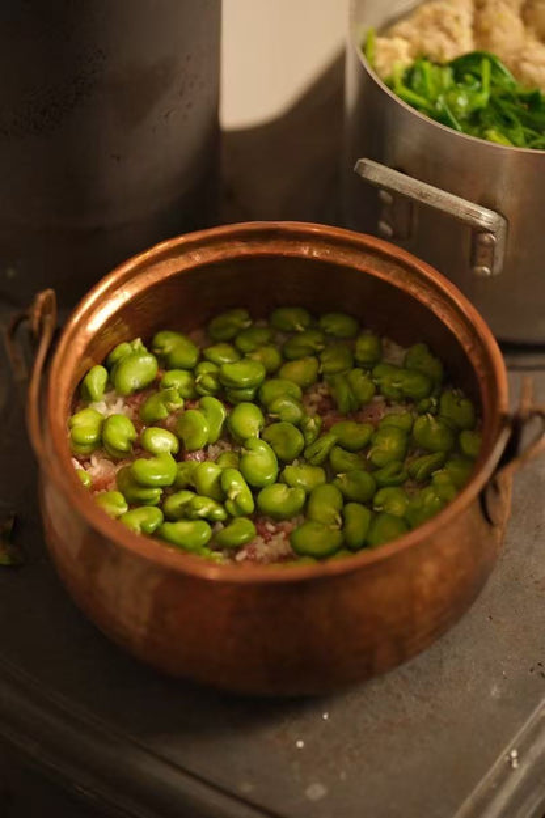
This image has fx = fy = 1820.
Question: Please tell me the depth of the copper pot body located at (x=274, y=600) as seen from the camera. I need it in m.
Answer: Somewhere near 0.745 m.

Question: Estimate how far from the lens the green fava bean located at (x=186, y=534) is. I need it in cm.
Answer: Looks like 80.8 cm.

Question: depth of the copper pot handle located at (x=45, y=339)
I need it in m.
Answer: Close to 0.782 m.

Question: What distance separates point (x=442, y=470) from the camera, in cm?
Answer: About 84.2 cm from the camera.

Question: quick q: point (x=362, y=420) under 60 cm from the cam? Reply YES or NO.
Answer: NO

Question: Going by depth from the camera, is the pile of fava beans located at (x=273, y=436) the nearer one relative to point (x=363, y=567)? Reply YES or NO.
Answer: NO

